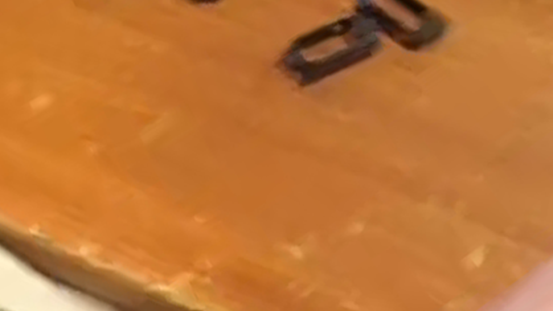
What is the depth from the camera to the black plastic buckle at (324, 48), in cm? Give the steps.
Opposite edges: (284, 70), (377, 27)
Real size across the line of sight ≈ 5.1 cm
Apparent size = √((377 − 284)² + (70 − 27)²) = 102 px
Focal length ≈ 1020 px
Distance from the camera = focal length × real size ÷ apparent size = 1020 × 5.1 ÷ 102 = 51.0 cm
